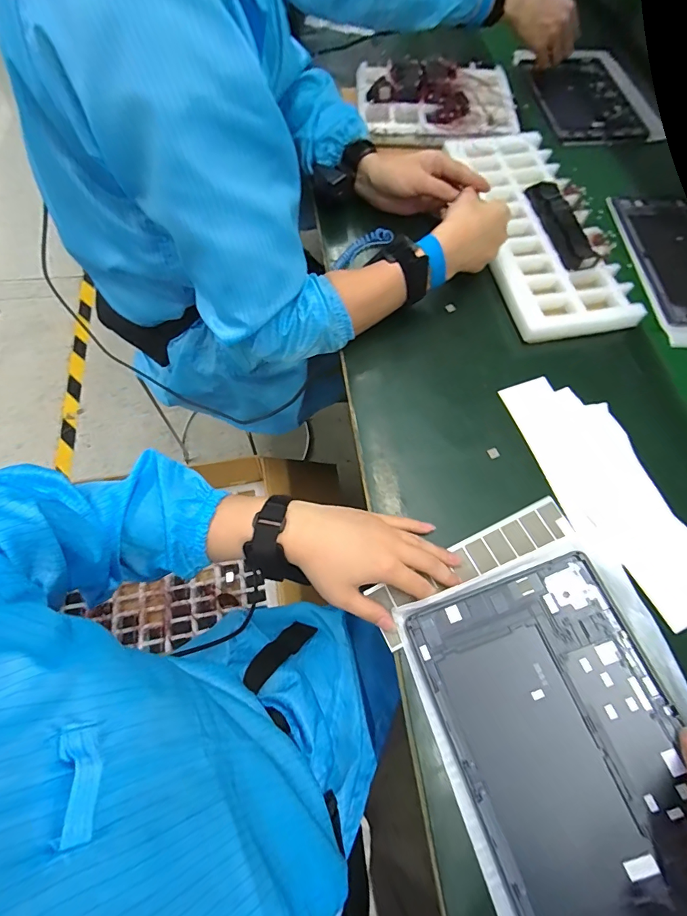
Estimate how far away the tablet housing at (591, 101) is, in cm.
77.6
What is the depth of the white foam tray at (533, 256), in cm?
58.9
